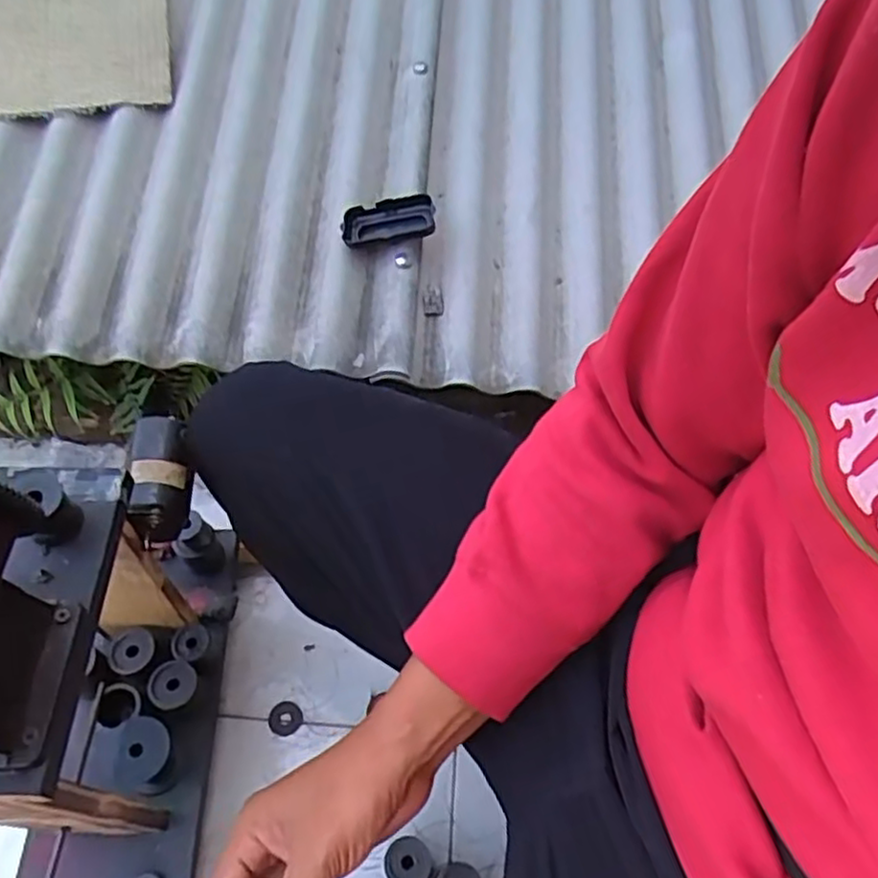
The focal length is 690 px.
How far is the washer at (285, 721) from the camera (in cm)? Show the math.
Edges: (267, 719), (303, 719)
True span ≈ 3.9 cm
Span in the image = 303 − 267 = 36 px
Depth = focal length × true span / span in the image = 690 × 3.9 / 36 = 74.8 cm
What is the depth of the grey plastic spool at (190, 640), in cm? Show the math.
Edges: (170, 643), (210, 643)
True span ≈ 4.0 cm
Span in the image = 210 − 170 = 40 px
Depth = focal length × true span / span in the image = 690 × 4.0 / 40 = 69.0 cm
